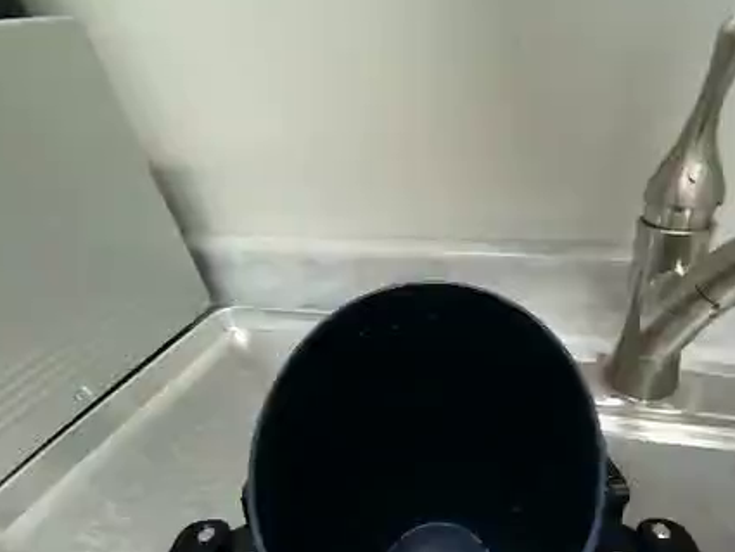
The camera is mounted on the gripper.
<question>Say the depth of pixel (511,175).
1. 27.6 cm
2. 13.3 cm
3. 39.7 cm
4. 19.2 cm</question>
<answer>3</answer>
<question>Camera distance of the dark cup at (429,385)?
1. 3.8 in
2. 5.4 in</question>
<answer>2</answer>
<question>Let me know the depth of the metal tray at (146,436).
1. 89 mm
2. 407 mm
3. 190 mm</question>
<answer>2</answer>
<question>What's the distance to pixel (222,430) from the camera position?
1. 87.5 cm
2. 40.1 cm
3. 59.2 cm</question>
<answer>2</answer>
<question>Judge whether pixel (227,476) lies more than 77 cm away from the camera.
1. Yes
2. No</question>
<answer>2</answer>
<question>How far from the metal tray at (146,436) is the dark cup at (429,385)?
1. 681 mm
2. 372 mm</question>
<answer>2</answer>
